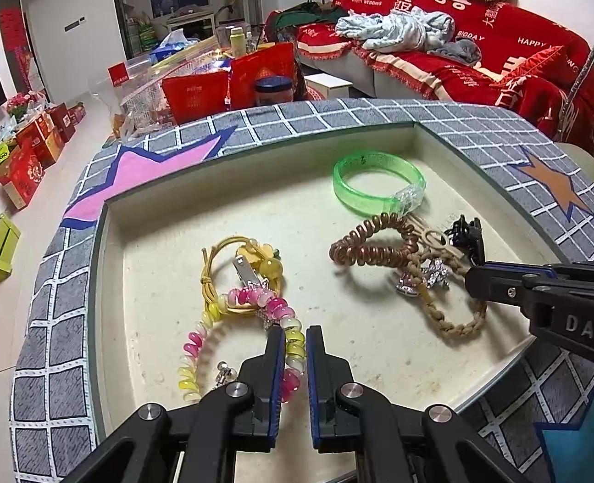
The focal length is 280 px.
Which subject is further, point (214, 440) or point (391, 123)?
point (391, 123)

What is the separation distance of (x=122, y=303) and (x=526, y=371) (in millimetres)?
261

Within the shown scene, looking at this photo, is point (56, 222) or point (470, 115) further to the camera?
point (56, 222)

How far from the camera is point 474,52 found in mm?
1058

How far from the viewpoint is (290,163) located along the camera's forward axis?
0.725 ft

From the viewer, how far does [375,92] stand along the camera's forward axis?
1384 mm

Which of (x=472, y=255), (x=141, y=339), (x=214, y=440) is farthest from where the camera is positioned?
(x=472, y=255)

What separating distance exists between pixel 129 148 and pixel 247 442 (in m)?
0.361

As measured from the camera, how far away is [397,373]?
0.126m

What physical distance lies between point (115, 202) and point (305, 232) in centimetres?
14.5

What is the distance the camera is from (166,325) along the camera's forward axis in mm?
148

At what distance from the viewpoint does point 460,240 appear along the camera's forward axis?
165 mm

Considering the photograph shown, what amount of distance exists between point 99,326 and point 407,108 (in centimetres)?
42.1

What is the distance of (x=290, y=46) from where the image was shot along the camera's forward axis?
60.5 cm

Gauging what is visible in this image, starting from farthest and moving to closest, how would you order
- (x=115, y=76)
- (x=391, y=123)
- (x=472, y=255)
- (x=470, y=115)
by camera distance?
(x=115, y=76)
(x=470, y=115)
(x=391, y=123)
(x=472, y=255)

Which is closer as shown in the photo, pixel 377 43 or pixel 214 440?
pixel 214 440

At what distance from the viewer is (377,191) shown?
21.8 centimetres

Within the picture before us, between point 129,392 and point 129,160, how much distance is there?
0.860 ft

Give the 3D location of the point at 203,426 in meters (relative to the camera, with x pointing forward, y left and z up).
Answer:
(0.057, 0.024, -0.046)

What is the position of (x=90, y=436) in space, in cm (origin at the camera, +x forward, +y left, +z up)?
(9.9, 11.8, -10.7)

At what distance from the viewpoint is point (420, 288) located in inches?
5.78

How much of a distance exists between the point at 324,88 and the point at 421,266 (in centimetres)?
158.2

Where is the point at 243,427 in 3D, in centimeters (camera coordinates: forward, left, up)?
(6.3, 1.4, -4.9)
